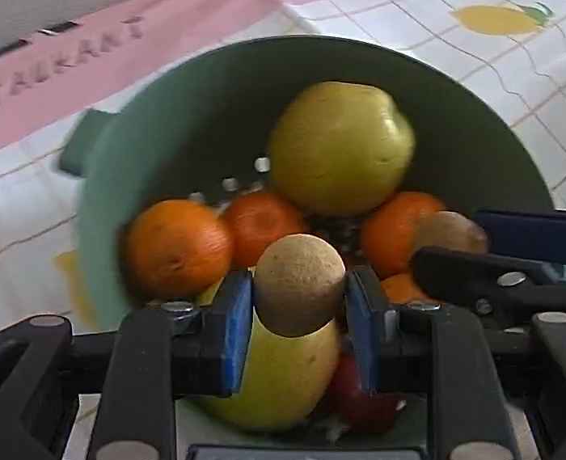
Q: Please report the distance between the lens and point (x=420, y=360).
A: 104 mm.
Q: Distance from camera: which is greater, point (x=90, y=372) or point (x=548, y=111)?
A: Point (x=548, y=111).
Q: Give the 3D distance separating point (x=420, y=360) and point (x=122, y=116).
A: 178 mm.
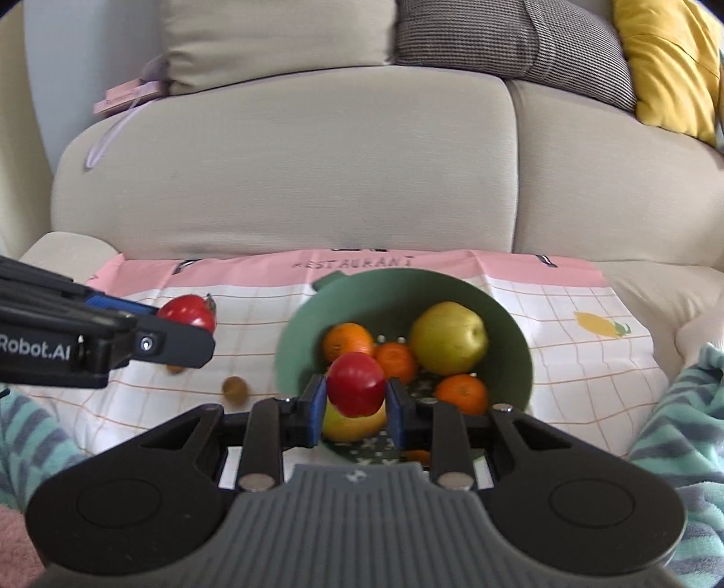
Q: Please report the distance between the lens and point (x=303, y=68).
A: 457 mm.
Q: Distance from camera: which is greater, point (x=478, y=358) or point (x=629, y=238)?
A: Point (x=629, y=238).
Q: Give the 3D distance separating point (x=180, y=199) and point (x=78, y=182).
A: 286 mm.
